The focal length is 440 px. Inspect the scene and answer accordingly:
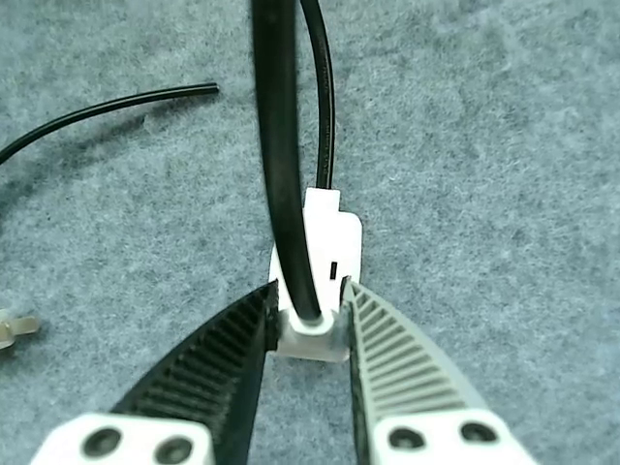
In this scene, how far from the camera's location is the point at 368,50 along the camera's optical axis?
0.507 feet

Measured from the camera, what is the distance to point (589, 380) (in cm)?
15.6

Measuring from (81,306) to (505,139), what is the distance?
169 millimetres

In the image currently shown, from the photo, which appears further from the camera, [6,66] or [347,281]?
[6,66]

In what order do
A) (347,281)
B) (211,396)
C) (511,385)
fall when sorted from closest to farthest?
(211,396), (347,281), (511,385)

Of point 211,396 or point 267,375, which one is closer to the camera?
point 211,396

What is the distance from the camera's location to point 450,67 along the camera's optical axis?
15.3cm

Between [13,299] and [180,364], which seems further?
[13,299]

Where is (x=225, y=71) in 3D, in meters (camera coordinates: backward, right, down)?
(-0.159, -0.031, -0.059)

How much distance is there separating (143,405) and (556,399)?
14.4 cm

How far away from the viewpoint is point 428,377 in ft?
0.30

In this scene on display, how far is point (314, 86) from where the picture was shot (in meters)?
0.16

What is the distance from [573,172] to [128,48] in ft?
0.54

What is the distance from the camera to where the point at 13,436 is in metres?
0.18

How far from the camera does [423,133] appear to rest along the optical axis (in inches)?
6.10

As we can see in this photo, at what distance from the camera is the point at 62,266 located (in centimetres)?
16.9

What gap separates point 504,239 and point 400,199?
0.04 m

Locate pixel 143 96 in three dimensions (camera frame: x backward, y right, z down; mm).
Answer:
(-154, -58, -48)

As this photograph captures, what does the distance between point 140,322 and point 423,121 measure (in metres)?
0.13

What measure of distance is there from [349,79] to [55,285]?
13.6 cm

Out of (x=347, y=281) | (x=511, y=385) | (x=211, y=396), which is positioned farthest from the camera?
(x=511, y=385)

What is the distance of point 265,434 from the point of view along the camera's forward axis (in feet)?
0.55

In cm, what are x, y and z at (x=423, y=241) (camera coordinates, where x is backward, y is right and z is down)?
(-15.8, 4.1, 0.3)
